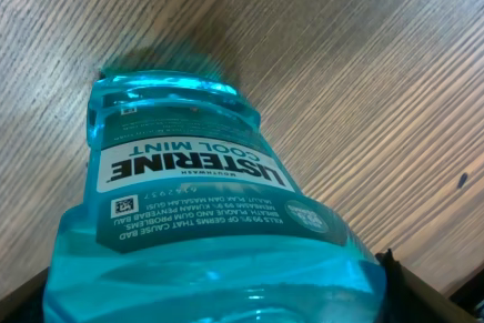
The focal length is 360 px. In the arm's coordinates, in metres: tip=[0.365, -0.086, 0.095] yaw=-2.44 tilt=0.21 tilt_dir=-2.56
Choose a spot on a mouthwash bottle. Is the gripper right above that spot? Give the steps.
Mouthwash bottle: pixel (207, 259)
Spot straight below the gripper: (180, 117)
Gap right in the image ~ -0.007 m (as if seen from straight overhead; perspective puts the point's pixel right of the landing spot)
Gap up in the image ~ 0.024 m (as if seen from straight overhead; perspective puts the point's pixel below the landing spot)
Image right, in the arm's axes = (cos(yaw), sin(yaw)) = (cos(-2.44), sin(-2.44)) = (-0.764, -0.645)
Image up, in the arm's axes = (-sin(yaw), cos(yaw)) = (0.645, -0.764)
Move = gap right * image right + gap up * image up = -0.007 * (-0.764, -0.645) + 0.024 * (0.645, -0.764) = (0.021, -0.014) m
New position = tip + move = (0.365, -0.086) + (0.021, -0.014) = (0.386, -0.100) m
Length of the move = sqrt(0.021**2 + (-0.014)**2) = 0.025 m
Lined up (within 0.02 m)? 0.025 >= 0.02, so no
